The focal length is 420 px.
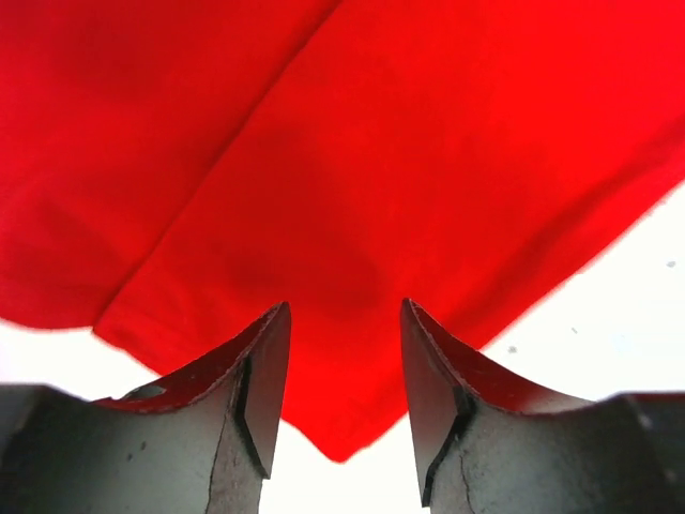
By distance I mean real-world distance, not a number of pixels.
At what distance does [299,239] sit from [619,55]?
0.121 meters

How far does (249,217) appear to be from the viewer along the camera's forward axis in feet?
0.522

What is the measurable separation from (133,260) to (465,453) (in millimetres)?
151

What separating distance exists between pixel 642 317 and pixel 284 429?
0.178 metres

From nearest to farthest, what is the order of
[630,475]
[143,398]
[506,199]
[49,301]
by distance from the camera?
[630,475], [143,398], [506,199], [49,301]

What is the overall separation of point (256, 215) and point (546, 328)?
0.431ft

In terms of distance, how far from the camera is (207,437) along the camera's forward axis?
0.062 metres

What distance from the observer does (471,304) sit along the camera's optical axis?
0.573ft

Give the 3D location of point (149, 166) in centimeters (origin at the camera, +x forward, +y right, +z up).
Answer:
(15.0, -7.2, 3.3)

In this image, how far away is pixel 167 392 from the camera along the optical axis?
0.070 metres

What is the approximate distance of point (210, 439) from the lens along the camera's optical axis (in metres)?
0.064

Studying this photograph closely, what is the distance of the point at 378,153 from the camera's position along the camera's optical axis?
0.476ft

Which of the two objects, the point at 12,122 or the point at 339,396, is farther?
the point at 339,396

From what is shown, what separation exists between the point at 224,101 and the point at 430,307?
11.2 centimetres

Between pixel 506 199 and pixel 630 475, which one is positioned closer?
pixel 630 475

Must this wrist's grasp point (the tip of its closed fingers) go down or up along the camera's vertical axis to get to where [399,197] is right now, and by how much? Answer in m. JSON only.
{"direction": "up", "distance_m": 0.041}

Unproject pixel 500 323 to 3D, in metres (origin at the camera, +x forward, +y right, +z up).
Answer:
(0.177, 0.064, -0.028)

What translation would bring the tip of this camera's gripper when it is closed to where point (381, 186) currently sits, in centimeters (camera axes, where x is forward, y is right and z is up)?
(0.2, 1.4, 4.4)

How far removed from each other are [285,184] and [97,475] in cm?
12.0

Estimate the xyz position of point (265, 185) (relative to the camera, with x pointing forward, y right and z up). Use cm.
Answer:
(15.2, -3.0, 2.6)

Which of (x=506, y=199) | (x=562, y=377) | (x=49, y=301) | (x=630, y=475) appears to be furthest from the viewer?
(x=562, y=377)

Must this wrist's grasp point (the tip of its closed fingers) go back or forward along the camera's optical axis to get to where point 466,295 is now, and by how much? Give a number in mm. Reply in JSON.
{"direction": "forward", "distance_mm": 23}

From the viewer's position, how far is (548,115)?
13.6 cm

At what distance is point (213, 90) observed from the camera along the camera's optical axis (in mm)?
136

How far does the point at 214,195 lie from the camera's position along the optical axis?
0.155 metres

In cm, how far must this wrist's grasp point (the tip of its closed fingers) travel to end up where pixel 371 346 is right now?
4.7

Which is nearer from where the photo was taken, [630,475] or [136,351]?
[630,475]
